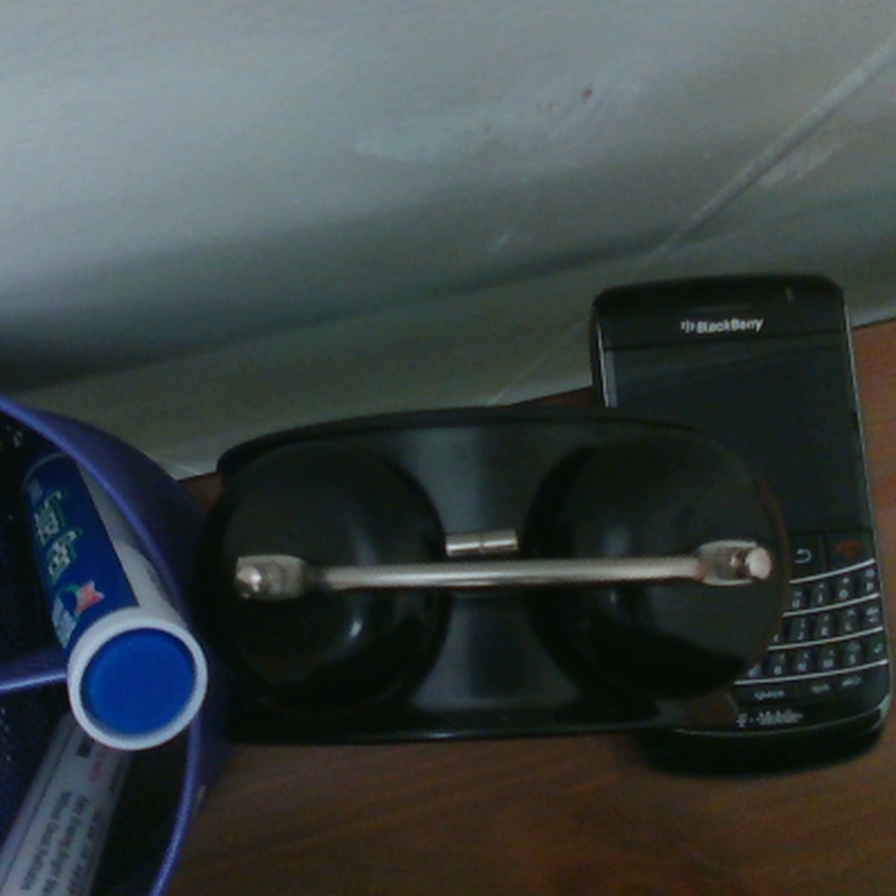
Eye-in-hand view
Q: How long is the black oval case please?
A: about 0.090 m
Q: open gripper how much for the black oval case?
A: about 0.051 m
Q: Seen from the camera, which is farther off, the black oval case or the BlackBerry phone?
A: the BlackBerry phone
